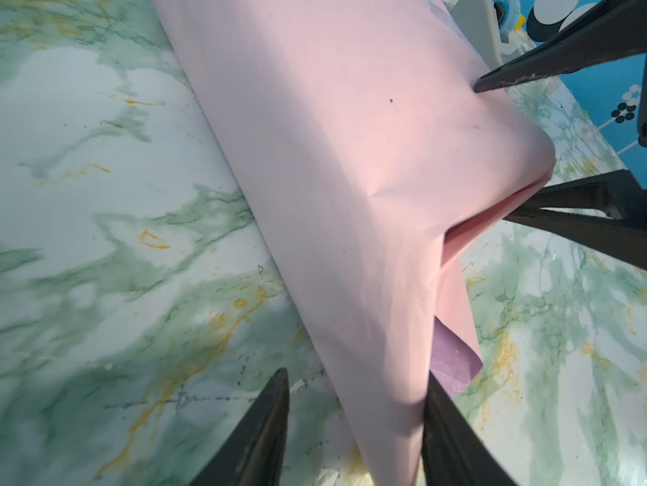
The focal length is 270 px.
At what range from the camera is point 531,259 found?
0.737 feet

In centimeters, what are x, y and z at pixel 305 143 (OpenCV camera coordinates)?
(-0.5, -2.8, 8.1)

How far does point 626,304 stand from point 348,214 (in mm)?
361

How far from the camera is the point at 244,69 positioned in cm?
10.1

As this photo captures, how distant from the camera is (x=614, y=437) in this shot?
0.601 feet

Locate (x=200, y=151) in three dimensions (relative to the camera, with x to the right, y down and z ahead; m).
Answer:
(-0.064, -0.046, 0.148)

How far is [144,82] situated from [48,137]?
5.1cm

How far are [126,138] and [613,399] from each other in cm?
36.3

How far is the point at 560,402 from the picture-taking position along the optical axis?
0.18 m

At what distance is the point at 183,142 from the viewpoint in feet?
0.48

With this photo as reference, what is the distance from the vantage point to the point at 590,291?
0.24 metres

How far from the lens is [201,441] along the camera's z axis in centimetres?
10.9

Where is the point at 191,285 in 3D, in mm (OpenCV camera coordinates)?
(-57, 17, 125)

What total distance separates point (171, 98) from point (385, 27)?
11.8cm

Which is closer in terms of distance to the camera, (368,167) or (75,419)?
(368,167)

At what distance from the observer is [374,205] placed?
7.0cm

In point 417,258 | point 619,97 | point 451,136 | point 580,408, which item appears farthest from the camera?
point 619,97

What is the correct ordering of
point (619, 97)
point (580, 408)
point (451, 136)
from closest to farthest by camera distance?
point (451, 136)
point (580, 408)
point (619, 97)

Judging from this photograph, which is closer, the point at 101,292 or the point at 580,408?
the point at 101,292

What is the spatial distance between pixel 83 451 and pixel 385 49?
16.9cm

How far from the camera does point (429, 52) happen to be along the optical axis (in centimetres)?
11.7

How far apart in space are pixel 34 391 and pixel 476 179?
0.16 metres

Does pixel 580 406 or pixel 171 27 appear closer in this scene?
pixel 171 27
